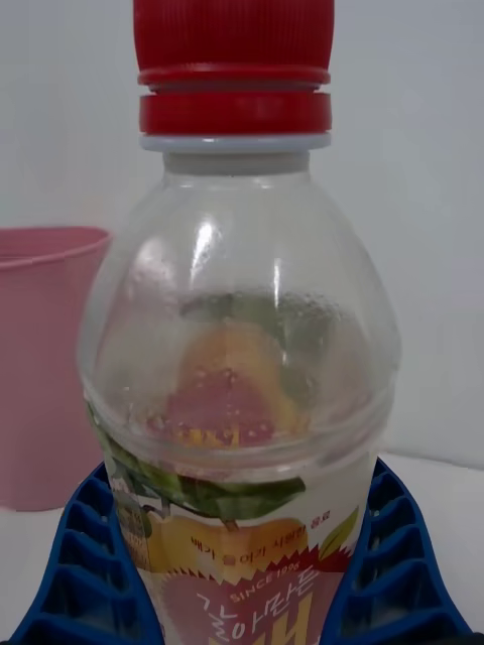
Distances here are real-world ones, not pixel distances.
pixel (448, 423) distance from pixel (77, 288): 35.1 cm
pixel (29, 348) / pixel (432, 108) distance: 34.1 cm
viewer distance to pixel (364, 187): 32.0 cm
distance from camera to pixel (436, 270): 32.7 cm
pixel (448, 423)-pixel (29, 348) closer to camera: pixel (29, 348)
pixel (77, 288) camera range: 29.4 cm
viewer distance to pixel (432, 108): 28.6 cm
